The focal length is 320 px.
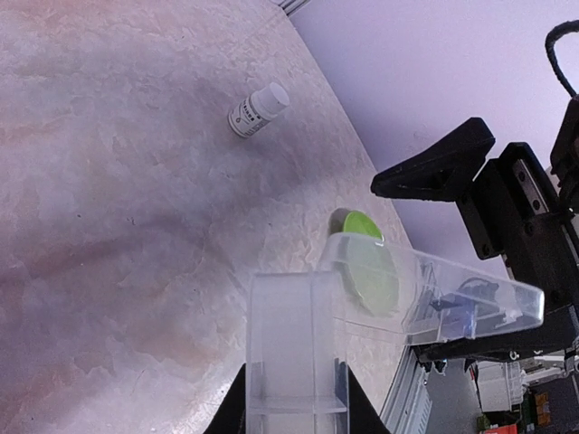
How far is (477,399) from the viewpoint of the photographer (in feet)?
2.33

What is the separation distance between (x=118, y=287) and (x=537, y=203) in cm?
24.7

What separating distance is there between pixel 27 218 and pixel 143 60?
0.18 meters

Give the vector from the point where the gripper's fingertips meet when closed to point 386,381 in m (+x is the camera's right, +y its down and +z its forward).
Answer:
(0.121, 0.157, 0.264)

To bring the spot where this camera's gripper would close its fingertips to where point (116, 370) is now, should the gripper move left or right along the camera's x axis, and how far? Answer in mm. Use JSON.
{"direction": "left", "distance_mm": 96}

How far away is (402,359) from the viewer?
1.351ft

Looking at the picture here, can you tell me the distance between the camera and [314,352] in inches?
3.16

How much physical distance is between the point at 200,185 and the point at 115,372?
6.12 inches

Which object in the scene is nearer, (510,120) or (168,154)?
(168,154)

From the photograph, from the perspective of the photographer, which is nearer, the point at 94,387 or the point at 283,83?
the point at 94,387

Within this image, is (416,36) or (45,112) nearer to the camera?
(45,112)

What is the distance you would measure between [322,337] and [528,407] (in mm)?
4271

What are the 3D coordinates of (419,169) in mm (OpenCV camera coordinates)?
(72, -27, 168)

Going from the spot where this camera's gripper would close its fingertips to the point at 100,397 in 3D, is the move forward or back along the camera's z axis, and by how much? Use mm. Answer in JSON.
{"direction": "forward", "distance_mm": 34}

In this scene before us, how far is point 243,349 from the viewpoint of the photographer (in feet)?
0.72

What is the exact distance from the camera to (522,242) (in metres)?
0.15

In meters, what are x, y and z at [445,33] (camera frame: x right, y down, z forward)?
(0.339, -0.402, 0.563)

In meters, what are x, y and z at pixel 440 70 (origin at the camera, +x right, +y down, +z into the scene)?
(0.326, -0.319, 0.595)

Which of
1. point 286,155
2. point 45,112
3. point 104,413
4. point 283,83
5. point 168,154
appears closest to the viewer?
point 104,413

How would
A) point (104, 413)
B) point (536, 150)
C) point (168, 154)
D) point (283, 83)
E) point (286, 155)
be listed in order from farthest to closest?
point (536, 150), point (283, 83), point (286, 155), point (168, 154), point (104, 413)

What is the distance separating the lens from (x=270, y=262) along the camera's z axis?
279 millimetres

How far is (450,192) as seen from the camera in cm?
19.5

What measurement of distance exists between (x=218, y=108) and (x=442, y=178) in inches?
8.86

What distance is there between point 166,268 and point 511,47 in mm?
744

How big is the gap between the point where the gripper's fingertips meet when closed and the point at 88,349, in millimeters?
118

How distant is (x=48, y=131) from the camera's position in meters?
0.16

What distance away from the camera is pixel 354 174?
530 mm
